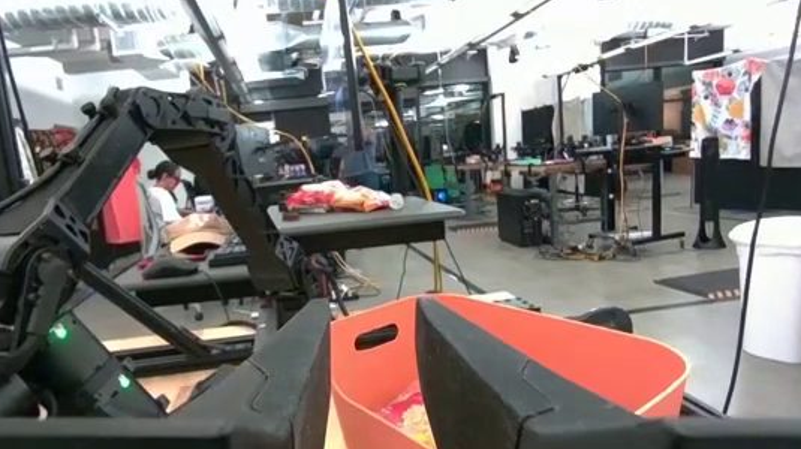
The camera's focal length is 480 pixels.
Compute the lateral displacement of the basket at (560, 352) from the center of the fingertips. Use inches.
Estimate: 7.7 inches right.
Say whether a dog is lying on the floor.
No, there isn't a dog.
Camera distance of the basket at (560, 352)? Use inches.
Roughly 17.0 inches from the viewpoint.
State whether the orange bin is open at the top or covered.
It is open at the top.
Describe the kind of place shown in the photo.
It is an indoor workshop or lab with desks, cables and robot equipment.
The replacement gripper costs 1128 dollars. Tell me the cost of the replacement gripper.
1128 dollars
